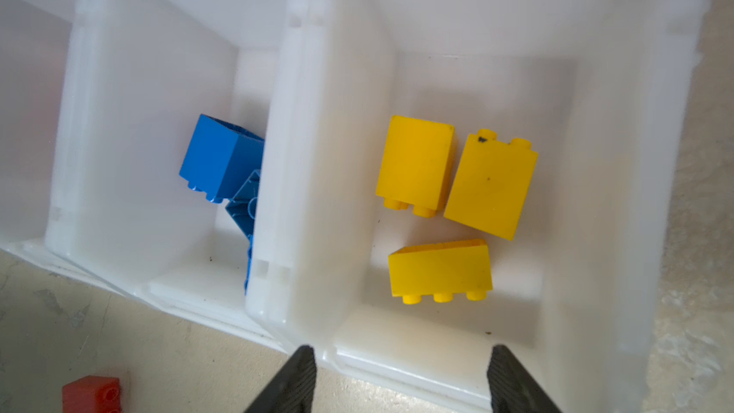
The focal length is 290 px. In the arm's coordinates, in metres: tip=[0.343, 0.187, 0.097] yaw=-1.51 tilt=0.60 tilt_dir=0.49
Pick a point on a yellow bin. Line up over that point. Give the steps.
Yellow bin: pixel (622, 214)
Where the gripper would land: (436, 302)
Gap right in the image: about 0.066 m
Gap up in the image: about 0.045 m
Image right, in the arm's axes = (cos(yaw), sin(yaw)) = (cos(-1.51), sin(-1.51)) = (0.061, -0.998)
Image up, in the arm's axes = (-sin(yaw), cos(yaw)) = (0.998, 0.061)
Move = gap right * image right + gap up * image up = 0.066 * (0.061, -0.998) + 0.045 * (0.998, 0.061) = (0.049, -0.063) m
Goal = tip + move = (0.343, 0.187) + (0.049, -0.063) = (0.392, 0.124) m
Length of the move = sqrt(0.049^2 + (-0.063)^2) = 0.080 m
Lined up before moving (within 0.02 m)? 0.080 >= 0.02, so no
